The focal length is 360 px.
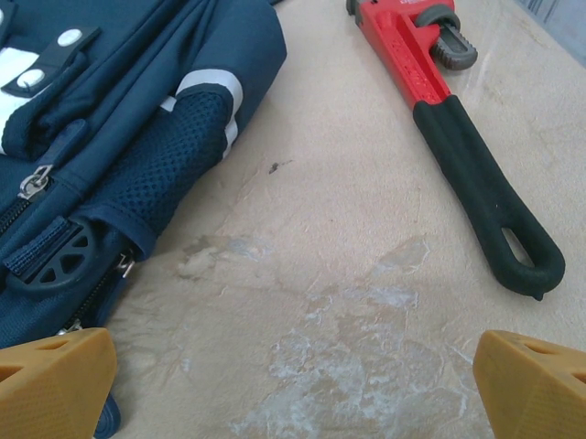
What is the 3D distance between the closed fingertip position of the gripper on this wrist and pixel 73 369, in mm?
51

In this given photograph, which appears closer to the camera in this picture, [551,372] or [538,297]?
[551,372]

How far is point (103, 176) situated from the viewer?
0.535 feet

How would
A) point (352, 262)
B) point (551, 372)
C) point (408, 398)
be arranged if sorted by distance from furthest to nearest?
1. point (352, 262)
2. point (408, 398)
3. point (551, 372)

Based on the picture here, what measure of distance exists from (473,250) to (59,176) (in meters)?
0.188

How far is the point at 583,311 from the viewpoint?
0.486 ft

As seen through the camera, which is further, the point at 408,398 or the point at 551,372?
the point at 408,398

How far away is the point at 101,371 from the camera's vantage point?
0.090 meters

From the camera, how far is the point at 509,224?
16.1 centimetres

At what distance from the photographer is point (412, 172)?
200mm

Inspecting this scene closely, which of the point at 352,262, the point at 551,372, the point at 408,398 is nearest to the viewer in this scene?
the point at 551,372

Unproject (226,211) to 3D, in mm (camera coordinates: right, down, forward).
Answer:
(-34, -3, 192)

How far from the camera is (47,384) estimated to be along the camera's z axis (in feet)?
0.234

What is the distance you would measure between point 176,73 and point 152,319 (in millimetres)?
124

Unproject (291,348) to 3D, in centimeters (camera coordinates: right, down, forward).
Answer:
(0.0, 5.4, 14.7)

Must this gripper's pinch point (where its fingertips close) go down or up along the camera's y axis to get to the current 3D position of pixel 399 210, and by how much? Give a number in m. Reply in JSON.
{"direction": "up", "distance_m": 0.037}

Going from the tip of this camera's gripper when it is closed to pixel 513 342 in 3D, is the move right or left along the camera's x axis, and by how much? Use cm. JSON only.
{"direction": "right", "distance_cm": 5.0}

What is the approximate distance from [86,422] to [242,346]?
7.1 cm

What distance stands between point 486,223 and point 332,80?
14.8cm

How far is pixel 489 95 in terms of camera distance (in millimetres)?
235

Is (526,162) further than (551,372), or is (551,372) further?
(526,162)

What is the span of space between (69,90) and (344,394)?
18.8 cm

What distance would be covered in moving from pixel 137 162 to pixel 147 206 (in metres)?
0.028

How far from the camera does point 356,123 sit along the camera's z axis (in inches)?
8.94

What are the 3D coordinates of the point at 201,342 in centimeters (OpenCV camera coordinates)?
(-3.7, 5.3, 15.1)

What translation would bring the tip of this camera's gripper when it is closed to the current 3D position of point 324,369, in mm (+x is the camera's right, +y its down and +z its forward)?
(13, 26, 48)

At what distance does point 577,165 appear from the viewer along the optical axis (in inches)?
7.68
